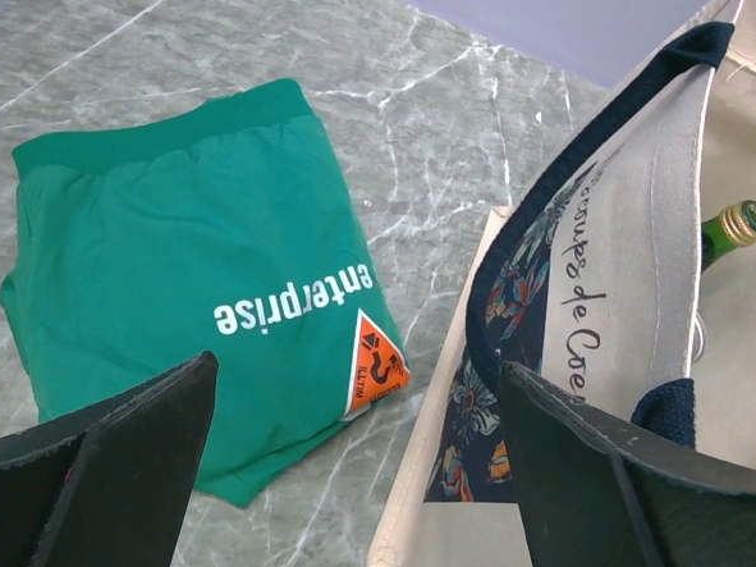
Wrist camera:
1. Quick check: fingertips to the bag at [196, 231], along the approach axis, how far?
~7 inches
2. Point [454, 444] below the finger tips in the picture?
Yes
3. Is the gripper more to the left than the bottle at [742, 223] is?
Yes
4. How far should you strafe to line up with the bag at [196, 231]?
Left by 5 inches
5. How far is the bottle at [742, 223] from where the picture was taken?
~12 inches
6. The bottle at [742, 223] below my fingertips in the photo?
No
